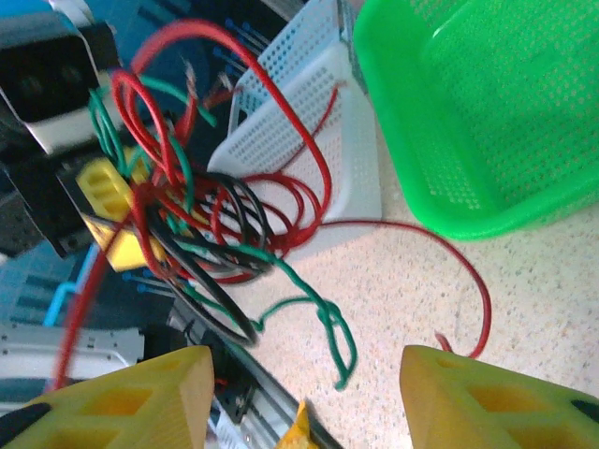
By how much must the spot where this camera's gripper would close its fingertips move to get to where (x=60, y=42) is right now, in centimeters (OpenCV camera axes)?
(-11.1, -12.0, 7.3)

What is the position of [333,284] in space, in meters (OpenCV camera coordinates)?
(0.042, 0.073, 0.476)

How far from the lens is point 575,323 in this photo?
0.268 m

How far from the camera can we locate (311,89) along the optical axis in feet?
1.719

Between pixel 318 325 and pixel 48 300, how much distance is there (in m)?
0.585

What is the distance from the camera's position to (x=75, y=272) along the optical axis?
74.3 cm

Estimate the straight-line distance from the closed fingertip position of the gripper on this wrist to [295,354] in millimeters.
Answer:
419

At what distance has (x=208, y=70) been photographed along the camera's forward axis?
2.673 ft

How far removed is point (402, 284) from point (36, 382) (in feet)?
2.368

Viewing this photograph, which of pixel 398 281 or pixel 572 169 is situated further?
pixel 398 281

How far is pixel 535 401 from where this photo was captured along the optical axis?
6.4cm

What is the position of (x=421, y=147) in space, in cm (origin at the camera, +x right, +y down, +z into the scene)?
(11.2, -7.5, 33.9)

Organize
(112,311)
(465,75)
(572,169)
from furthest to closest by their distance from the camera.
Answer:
(112,311), (465,75), (572,169)

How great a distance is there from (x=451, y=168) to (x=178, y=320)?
677mm

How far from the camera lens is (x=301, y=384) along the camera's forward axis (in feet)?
1.516

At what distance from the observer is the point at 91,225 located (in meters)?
0.172

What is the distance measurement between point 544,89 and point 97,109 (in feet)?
1.224

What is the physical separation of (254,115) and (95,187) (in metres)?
0.439

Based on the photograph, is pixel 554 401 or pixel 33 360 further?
pixel 33 360

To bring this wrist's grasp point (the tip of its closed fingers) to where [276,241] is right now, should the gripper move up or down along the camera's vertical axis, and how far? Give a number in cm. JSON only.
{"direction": "up", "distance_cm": 2.9}

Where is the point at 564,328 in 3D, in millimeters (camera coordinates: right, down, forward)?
(198, 76, 272)

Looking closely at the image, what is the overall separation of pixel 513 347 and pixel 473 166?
6.86 inches

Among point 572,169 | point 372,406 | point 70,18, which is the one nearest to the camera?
point 70,18

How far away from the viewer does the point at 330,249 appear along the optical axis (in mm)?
502

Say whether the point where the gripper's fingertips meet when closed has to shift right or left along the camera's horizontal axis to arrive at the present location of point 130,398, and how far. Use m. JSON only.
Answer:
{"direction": "left", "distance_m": 0.036}

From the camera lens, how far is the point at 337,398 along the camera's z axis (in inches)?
16.23

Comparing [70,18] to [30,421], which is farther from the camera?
[70,18]
